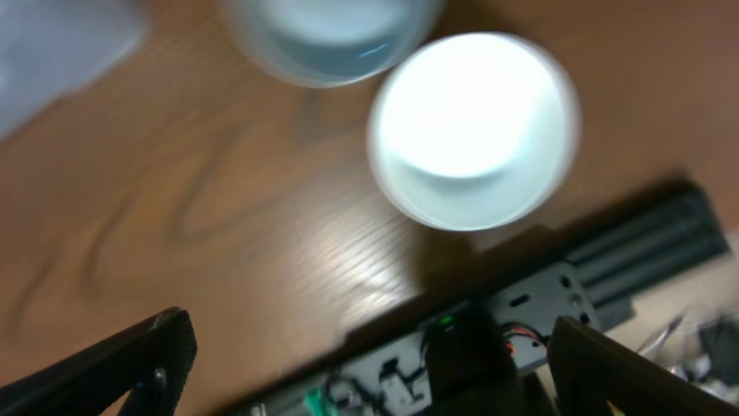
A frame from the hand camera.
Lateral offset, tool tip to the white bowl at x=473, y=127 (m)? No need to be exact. right by 0.08
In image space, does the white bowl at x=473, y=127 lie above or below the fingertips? above
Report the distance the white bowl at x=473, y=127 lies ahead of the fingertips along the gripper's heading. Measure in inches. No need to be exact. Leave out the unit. 8
